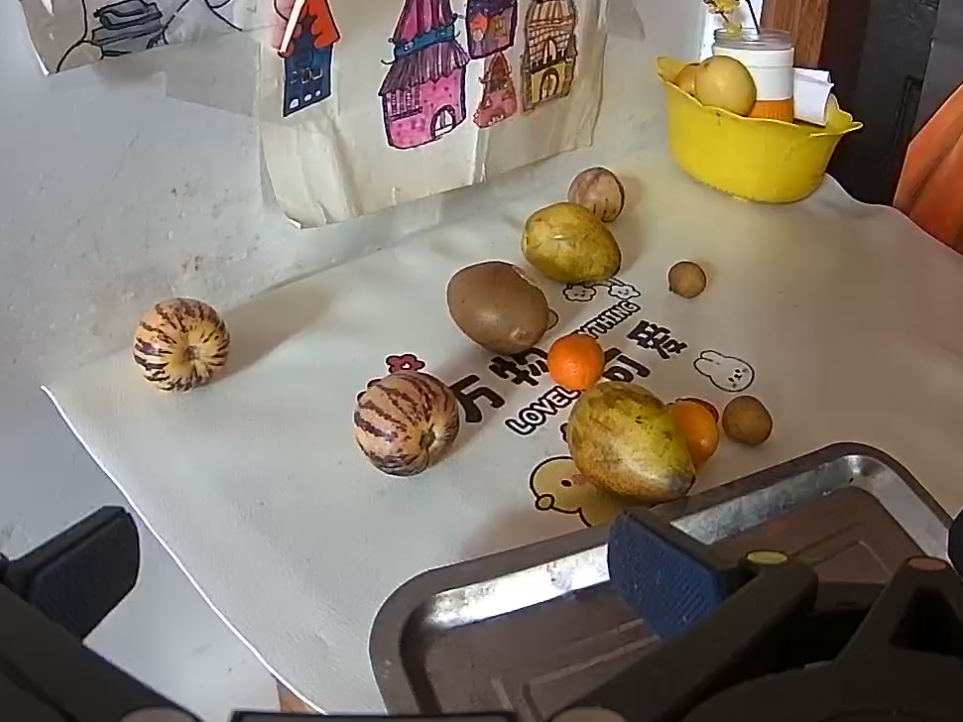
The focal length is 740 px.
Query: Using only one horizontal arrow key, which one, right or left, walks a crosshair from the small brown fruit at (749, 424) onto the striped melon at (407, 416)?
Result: Left.
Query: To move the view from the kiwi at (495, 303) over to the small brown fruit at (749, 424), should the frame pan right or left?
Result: Right.
